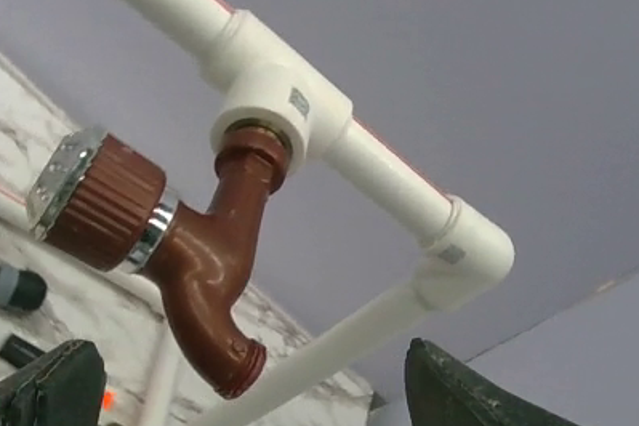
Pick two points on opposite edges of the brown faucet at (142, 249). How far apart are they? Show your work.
True span ≈ 6.4 cm
Edge pixels: (42, 237), (252, 262)
Span in the image = √((252 − 42)² + (262 − 237)²) = 211 px
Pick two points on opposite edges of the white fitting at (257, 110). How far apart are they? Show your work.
True span ≈ 3.2 cm
Edge pixels: (225, 102), (309, 124)
Span in the image = √((309 − 225)² + (124 − 102)²) = 87 px
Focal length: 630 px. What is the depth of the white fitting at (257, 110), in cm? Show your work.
Distance = focal length × true span / span in the image = 630 × 3.2 / 87 = 23.2 cm
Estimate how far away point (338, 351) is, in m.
0.37
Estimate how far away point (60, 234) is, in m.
0.17
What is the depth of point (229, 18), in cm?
24.3
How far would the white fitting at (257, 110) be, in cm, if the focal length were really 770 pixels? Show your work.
Distance = focal length × true span / span in the image = 770 × 3.2 / 87 = 28.3 cm
